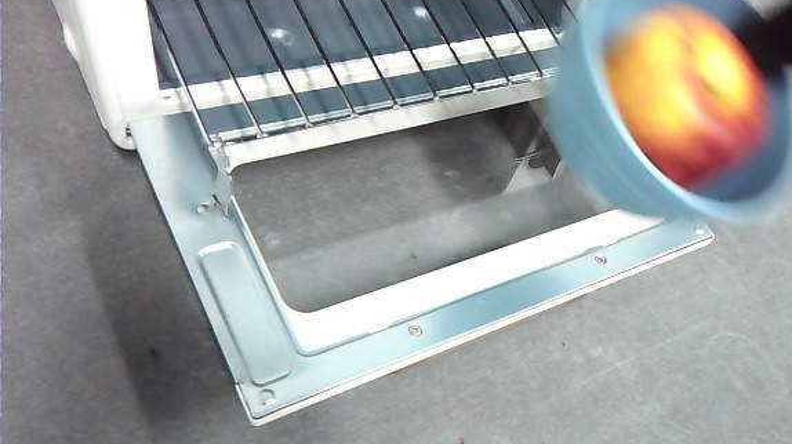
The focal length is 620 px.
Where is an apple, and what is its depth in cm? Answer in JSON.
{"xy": [687, 87], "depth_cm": 24.5}
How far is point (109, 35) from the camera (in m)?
0.26
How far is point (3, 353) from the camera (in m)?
0.29
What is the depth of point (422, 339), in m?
0.30
